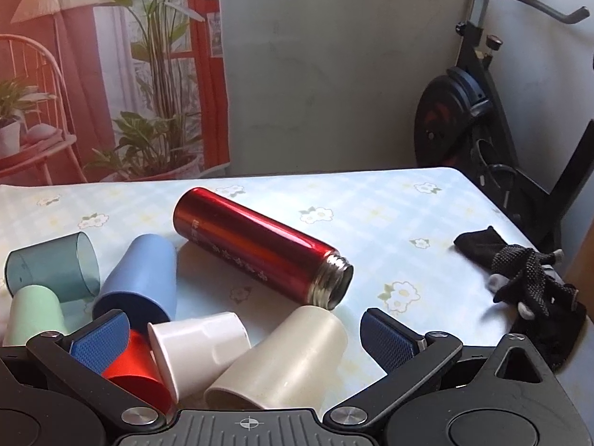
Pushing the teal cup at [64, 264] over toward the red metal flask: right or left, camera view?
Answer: right
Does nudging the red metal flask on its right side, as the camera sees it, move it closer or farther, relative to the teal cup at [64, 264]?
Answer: closer
